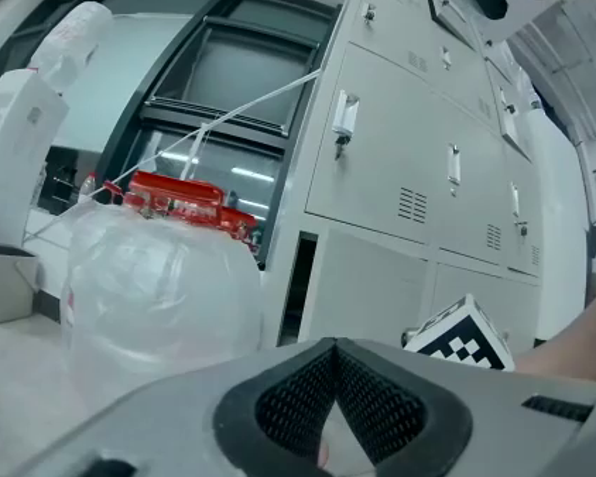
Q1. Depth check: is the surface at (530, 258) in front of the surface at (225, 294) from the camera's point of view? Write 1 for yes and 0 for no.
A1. 0

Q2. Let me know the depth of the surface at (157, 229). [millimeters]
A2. 229

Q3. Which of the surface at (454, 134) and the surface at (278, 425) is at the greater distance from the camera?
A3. surface at (454, 134)

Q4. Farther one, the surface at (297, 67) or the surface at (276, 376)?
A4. surface at (297, 67)

